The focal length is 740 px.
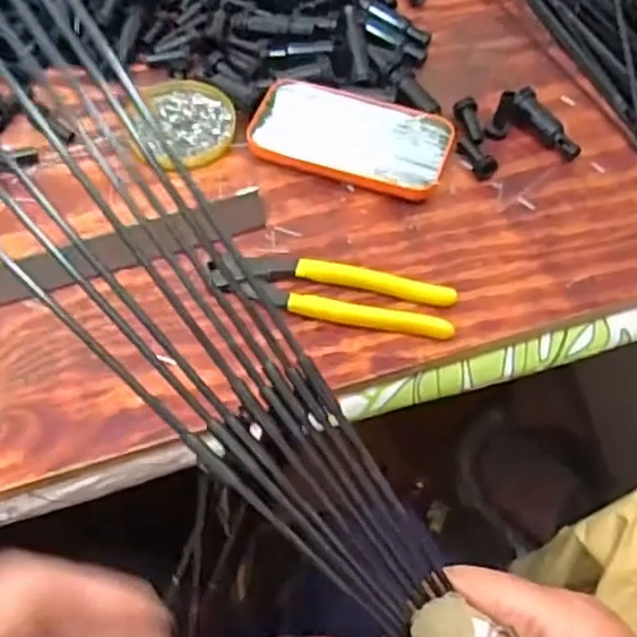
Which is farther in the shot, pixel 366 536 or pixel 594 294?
pixel 594 294

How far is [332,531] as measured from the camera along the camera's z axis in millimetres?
226

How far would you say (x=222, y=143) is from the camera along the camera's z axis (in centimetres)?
57.4

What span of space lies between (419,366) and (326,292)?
3.17 inches

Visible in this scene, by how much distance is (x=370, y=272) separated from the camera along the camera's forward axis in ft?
1.617

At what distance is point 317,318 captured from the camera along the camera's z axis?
1.584ft

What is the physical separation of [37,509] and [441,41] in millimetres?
495

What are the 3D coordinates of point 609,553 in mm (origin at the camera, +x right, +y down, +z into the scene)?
(253, 206, 645)

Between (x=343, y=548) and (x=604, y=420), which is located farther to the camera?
(x=604, y=420)

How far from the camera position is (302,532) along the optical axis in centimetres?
22.4

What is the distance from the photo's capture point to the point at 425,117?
0.573 metres

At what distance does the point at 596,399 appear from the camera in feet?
3.765

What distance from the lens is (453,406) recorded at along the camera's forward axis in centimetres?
116.4

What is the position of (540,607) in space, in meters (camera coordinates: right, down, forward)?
(0.068, 0.089, 0.225)

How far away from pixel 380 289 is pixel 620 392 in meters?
0.732

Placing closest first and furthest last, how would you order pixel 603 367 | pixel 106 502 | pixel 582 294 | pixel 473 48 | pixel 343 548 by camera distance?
pixel 343 548 < pixel 582 294 < pixel 106 502 < pixel 473 48 < pixel 603 367

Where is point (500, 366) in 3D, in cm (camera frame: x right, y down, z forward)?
(12.4, 3.3, 51.0)

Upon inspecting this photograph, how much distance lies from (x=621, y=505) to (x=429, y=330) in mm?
294

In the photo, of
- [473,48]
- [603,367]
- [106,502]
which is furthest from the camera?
[603,367]

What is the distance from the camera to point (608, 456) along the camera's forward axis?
1.149 m

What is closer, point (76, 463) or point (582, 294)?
point (76, 463)

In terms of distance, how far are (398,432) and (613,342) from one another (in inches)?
27.39

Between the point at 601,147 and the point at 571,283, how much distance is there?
0.470ft
